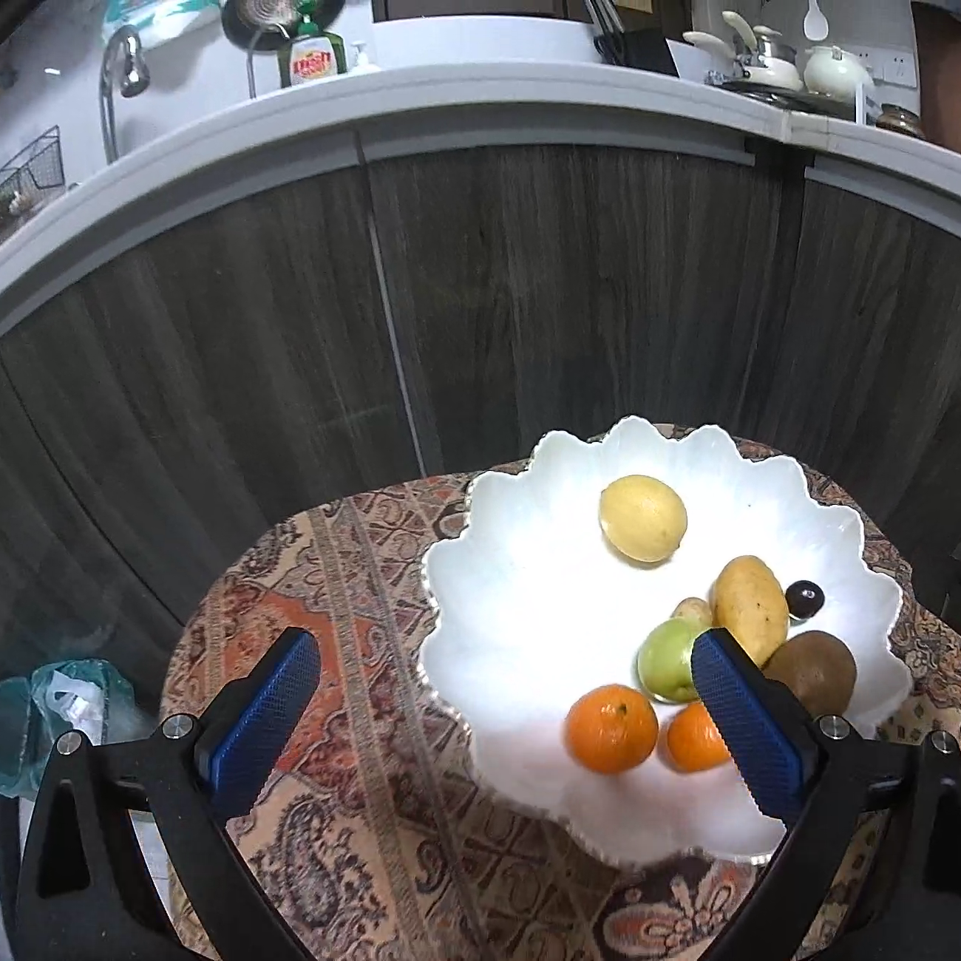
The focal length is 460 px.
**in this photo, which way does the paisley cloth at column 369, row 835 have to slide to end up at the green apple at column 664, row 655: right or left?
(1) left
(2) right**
(2) right

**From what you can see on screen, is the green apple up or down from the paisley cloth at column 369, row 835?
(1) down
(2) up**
(2) up

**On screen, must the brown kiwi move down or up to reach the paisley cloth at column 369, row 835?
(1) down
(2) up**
(1) down

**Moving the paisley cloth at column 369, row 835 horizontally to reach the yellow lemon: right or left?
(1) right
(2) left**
(1) right

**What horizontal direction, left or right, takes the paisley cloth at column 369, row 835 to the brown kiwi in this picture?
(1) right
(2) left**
(1) right

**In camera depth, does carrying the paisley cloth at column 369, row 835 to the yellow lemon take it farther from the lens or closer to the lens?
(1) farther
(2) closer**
(1) farther

